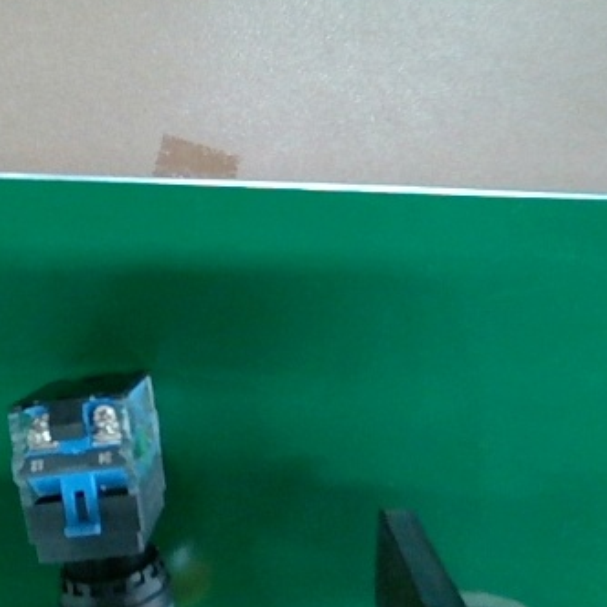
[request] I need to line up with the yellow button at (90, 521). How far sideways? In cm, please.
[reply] 1.9 centimeters left to line up with the yellow button at (90, 521).
